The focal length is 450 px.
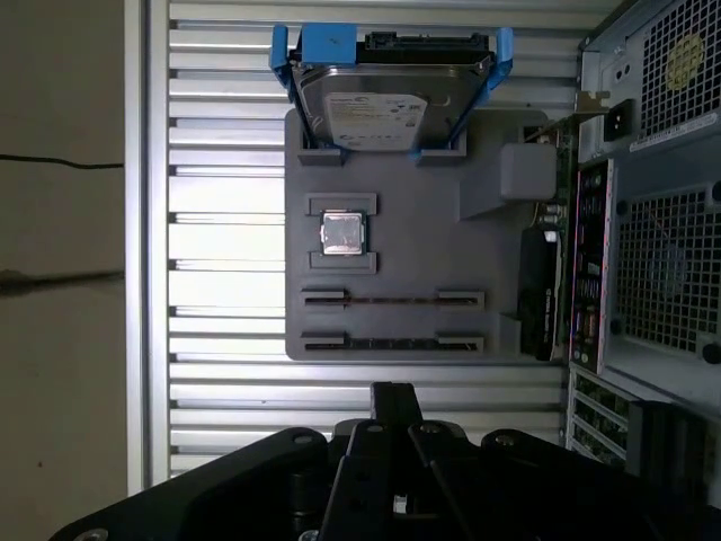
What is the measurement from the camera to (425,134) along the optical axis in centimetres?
31.1

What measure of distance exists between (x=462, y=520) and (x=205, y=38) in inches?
15.77

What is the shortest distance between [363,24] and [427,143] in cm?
12.2

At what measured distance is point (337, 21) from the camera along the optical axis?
1.192 feet

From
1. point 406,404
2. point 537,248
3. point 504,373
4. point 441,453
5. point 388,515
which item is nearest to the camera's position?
point 388,515

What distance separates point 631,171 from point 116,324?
123.3 cm

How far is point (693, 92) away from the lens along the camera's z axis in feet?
0.86

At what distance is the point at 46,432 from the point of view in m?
1.21

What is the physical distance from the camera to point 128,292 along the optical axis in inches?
14.46

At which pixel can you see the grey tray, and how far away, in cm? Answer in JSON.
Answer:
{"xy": [427, 254], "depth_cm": 36.4}

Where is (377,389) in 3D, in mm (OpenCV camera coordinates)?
(6, 41, 159)

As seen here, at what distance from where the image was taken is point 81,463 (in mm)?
1212

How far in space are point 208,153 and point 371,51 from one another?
0.20 m

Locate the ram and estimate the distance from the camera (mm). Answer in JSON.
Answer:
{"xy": [389, 342], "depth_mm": 365}

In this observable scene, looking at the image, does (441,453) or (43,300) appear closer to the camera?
(441,453)

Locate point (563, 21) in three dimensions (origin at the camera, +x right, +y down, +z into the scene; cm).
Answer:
(16.8, -21.1, 36.5)

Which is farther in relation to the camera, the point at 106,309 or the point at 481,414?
the point at 106,309

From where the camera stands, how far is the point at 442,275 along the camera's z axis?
36.5 centimetres

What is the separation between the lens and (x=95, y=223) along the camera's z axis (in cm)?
117.0
